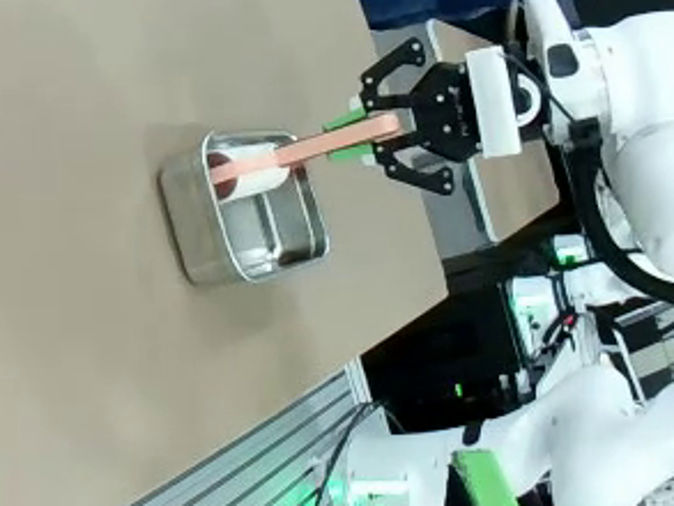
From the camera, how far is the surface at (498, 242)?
From the viewpoint of this photo, the surface at (498, 242) is 2121 millimetres away.

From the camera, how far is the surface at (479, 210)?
From the viewpoint of this photo, the surface at (479, 210) is 2102 millimetres away.

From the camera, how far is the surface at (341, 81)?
From the viewpoint of this photo, the surface at (341, 81) is 1103 millimetres away.

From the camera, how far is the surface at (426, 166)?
From the viewpoint of this photo, the surface at (426, 166) is 699 millimetres away.

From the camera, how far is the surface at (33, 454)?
From the viewpoint of this photo, the surface at (33, 454) is 483 millimetres away.

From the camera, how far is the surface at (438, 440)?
From the viewpoint of this photo, the surface at (438, 440) is 1109 millimetres away.

